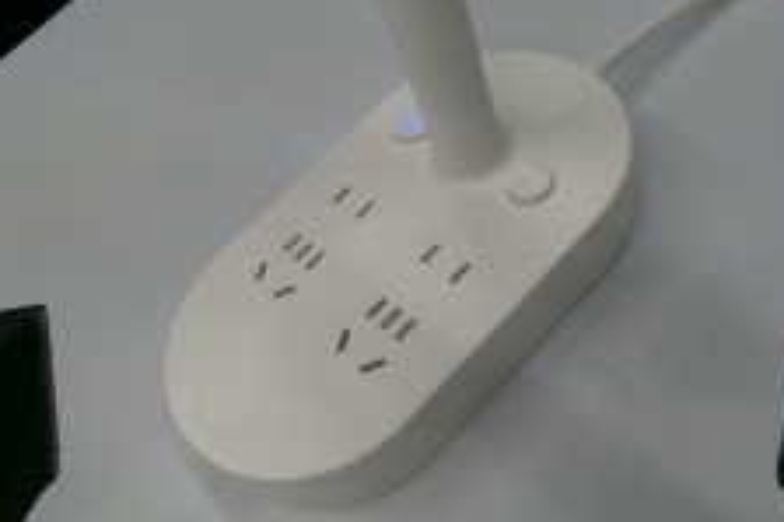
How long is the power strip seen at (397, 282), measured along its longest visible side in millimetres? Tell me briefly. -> The object referred to as the power strip seen at (397, 282) is roughly 175 mm long.
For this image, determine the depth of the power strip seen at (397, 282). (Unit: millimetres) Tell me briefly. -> Along the camera's viewing axis, the power strip seen at (397, 282) is 236 mm out.
